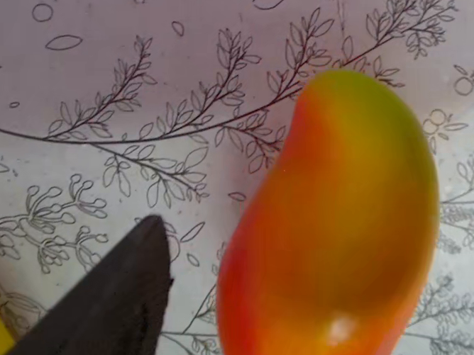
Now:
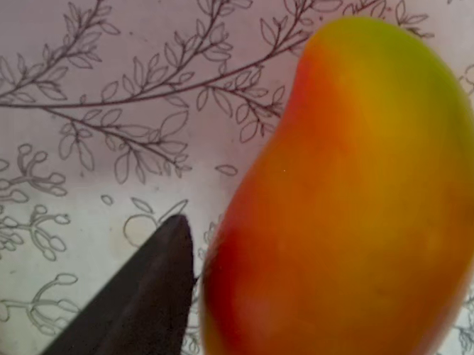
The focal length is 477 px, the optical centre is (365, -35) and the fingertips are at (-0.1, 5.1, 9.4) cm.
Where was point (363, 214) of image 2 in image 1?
[341, 232]
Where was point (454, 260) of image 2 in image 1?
[413, 272]
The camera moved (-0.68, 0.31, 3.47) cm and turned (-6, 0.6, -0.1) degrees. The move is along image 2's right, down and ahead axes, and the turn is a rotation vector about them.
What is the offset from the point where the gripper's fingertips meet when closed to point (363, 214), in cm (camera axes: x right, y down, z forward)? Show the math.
Match in image 1: (341, 232)
Lens distortion: small, but non-square pixels can throw off triangulation
Estimated depth ≈ 8.3 cm
Right of the camera ≈ 0.0 cm
Down from the camera ≈ 4.1 cm
From the fingertips = (right, down, depth) − fingertips = (0.0, 4.1, 8.3) − (-0.1, 5.1, 9.4) = (0.1, -1.0, -1.1) cm
Is that point where the fingertips would close? maybe
